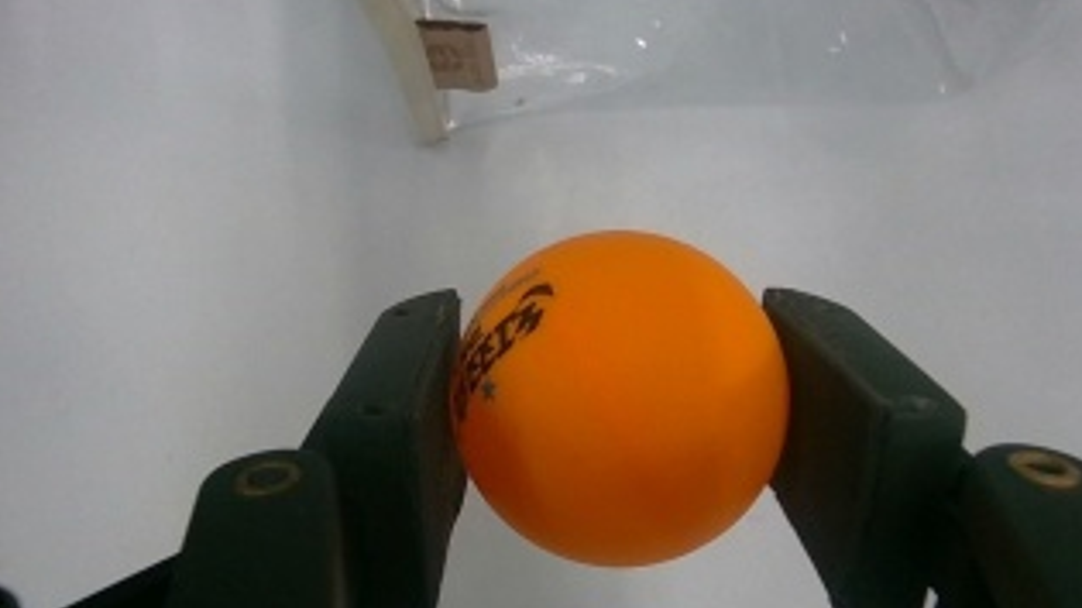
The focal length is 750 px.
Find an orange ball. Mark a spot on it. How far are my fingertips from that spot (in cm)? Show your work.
Where the fingertips would meet: pixel (617, 410), depth ≈ 11.2 cm
Orange ball: pixel (616, 410), depth ≈ 8.0 cm
Ahead = object depth − fingertip depth = 8.0 − 11.2 = -3.2 cm
Right of the fingertips ≈ -0.3 cm
Down from the fingertips ≈ -0.2 cm
Straight-line distance = √(ahead² + right² + down²) = √((-3.2)² + (-0.3)² + (-0.2)²) = 3.2 cm
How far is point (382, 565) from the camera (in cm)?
7.8
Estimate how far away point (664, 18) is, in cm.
23.6
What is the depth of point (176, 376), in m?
0.240
